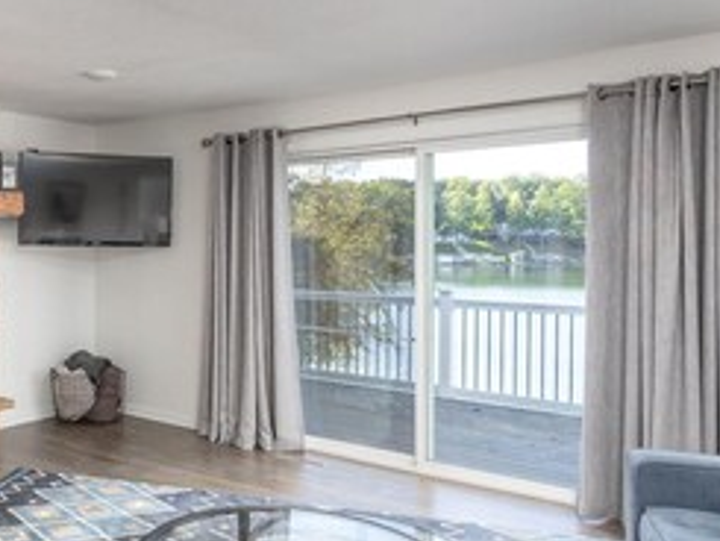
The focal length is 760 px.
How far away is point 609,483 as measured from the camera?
408 cm

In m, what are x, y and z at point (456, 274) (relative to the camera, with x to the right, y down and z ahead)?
(0.48, 0.02, 4.69)

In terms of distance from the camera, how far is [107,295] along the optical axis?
18.4 ft

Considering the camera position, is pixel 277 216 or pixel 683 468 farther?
pixel 277 216

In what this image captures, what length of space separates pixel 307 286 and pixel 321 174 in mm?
735

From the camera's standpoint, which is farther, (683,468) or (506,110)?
(506,110)

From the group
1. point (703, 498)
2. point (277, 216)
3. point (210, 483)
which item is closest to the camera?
point (703, 498)

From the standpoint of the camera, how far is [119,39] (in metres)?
3.22

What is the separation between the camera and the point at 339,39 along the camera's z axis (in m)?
3.52

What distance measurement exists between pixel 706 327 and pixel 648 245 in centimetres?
42

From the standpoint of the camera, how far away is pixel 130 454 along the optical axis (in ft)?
14.7

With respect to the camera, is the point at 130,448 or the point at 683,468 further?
the point at 130,448

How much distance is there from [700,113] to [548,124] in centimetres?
65

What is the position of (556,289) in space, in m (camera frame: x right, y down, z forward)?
(0.95, 0.09, 4.51)

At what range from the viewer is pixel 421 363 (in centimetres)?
465

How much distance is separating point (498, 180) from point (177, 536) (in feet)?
9.14

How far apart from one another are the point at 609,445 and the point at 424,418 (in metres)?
0.97

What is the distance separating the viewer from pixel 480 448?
480 centimetres

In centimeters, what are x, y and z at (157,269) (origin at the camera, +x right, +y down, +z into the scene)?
(-150, -1, 540)

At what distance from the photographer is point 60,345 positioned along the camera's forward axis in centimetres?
539

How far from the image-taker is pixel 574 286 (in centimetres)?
444

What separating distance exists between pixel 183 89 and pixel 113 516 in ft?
8.09

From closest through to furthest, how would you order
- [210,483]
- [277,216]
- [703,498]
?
1. [703,498]
2. [210,483]
3. [277,216]
